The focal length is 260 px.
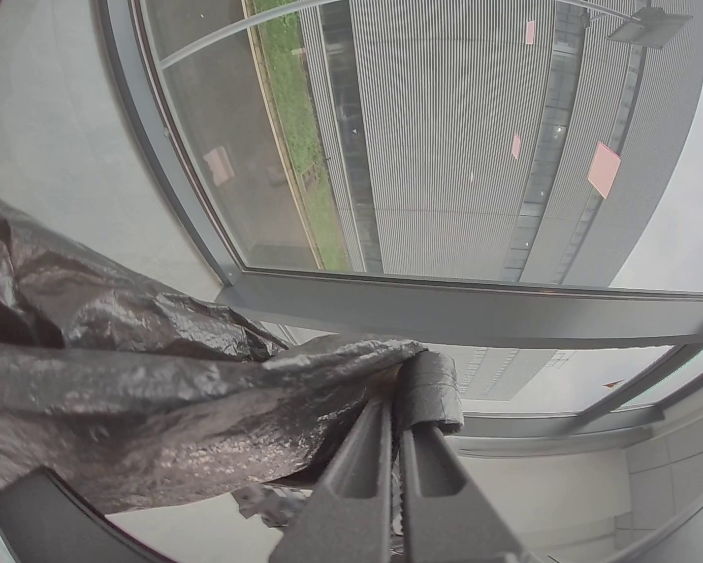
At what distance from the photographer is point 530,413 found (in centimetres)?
144.4

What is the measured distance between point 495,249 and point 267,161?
0.608m

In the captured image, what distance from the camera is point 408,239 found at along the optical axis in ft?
2.076

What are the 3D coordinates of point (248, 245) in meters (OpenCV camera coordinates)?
(-0.342, -0.114, 0.822)

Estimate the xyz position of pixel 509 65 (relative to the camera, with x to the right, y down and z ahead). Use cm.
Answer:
(25.2, -36.2, 28.5)

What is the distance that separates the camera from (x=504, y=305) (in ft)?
2.008

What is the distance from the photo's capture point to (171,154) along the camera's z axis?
1.825 feet

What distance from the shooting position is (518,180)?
432 mm

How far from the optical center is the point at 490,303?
626 mm

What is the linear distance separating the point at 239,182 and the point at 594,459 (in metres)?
3.269

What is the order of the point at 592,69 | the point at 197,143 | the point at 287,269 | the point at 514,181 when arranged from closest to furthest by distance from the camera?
the point at 592,69, the point at 514,181, the point at 197,143, the point at 287,269

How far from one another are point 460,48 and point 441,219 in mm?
364

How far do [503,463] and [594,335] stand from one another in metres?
2.001

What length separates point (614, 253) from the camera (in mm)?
461

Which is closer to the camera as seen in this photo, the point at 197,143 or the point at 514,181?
the point at 514,181

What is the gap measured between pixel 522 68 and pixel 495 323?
56.9 cm

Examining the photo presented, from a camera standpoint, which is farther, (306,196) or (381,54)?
(306,196)

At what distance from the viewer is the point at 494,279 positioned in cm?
65.2

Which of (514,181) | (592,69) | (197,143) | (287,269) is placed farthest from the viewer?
(287,269)

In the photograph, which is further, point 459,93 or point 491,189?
point 491,189

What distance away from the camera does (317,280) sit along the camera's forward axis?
803 mm

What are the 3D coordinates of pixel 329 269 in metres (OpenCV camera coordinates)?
(-0.070, -0.036, 0.801)

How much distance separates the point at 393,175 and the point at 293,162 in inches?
9.24
